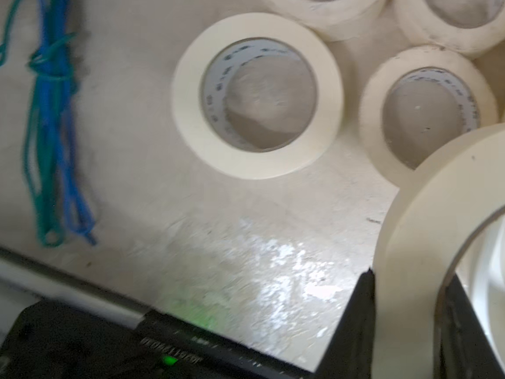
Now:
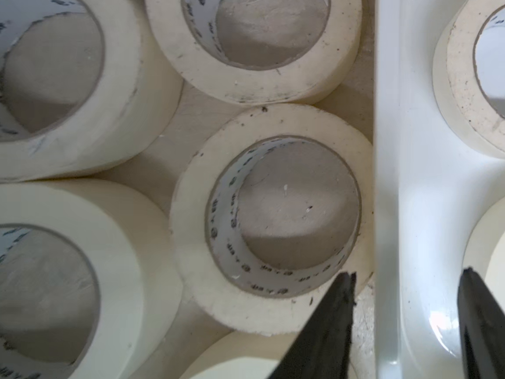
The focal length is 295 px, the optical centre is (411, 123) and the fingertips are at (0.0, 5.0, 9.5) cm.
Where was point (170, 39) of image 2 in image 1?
out of view
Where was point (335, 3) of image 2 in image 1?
out of view
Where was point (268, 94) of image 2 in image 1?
[447, 41]
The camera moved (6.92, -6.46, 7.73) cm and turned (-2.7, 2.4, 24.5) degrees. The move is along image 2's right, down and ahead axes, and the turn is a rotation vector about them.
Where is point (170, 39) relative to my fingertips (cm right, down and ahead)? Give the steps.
Same point in image 1: out of view, so can't triangulate
Depth ≈ 15.9 cm
Right of the camera ≈ -13.0 cm
Down from the camera ≈ -4.2 cm
From the fingertips = (right, down, depth) − fingertips = (-13.0, -4.2, 15.9) − (0.0, 5.0, 9.5) = (-13.0, -9.2, 6.4) cm
Would the fingertips close on that exact spot? no
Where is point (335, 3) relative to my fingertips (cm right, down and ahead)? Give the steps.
Same point in image 1: out of view, so can't triangulate
Depth ≈ 17.6 cm
Right of the camera ≈ -4.5 cm
Down from the camera ≈ -6.7 cm
From the fingertips = (right, down, depth) − fingertips = (-4.5, -6.7, 17.6) − (0.0, 5.0, 9.5) = (-4.5, -11.7, 8.1) cm
Would the fingertips close on that exact spot? no
